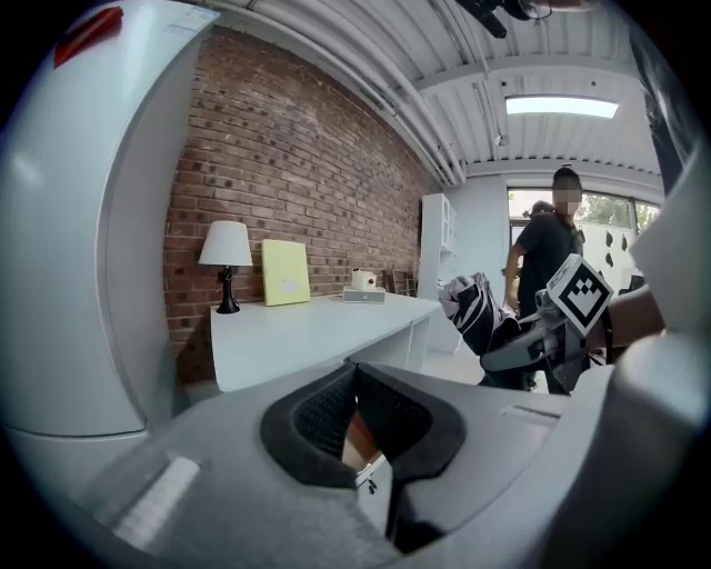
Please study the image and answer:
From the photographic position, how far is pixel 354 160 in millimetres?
1143

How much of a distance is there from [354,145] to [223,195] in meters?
1.060

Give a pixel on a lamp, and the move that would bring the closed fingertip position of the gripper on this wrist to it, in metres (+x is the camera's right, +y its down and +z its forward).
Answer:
(227, 261), offset (-0.461, -0.133, 0.404)

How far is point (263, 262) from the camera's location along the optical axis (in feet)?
2.428

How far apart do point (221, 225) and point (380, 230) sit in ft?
4.052

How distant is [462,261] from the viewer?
2.596 meters

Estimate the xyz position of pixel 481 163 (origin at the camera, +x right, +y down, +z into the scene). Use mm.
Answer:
(2206, -2082, 2116)

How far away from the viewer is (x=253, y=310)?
660 mm

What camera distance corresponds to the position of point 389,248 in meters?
1.600

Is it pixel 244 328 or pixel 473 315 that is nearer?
pixel 473 315

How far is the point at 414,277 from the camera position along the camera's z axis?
205.9 centimetres

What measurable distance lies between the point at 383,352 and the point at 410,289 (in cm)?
107.9

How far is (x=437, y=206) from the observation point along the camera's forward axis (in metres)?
1.802

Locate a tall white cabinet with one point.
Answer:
(79, 222)

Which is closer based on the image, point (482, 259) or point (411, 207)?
point (411, 207)

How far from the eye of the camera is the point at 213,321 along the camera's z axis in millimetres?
485

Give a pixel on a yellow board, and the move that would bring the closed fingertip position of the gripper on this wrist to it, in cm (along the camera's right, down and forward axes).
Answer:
(286, 271), offset (-35.1, -11.5, 70.0)

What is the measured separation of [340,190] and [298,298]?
79.9 centimetres

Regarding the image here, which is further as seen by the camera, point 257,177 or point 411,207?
point 411,207

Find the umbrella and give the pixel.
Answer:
(472, 312)

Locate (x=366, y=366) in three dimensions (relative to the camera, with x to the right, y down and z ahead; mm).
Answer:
(8, 52, 99)
